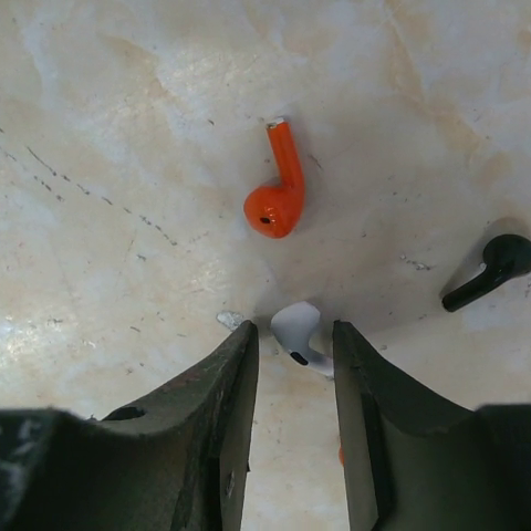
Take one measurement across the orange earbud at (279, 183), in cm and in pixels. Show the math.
True size ≈ 2.7 cm
Edge pixels: (265, 235), (292, 140)
Size in the image = √((292 - 265)² + (235 - 140)²) = 99 px
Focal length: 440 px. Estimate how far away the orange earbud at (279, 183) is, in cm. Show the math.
Depth = focal length × true size / size in the image = 440 × 2.7 / 99 = 12.0 cm
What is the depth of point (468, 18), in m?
0.107
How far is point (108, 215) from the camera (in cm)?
13.2
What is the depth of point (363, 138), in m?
0.121
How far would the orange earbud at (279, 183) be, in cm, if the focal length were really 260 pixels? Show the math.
Depth = focal length × true size / size in the image = 260 × 2.7 / 99 = 7.1 cm
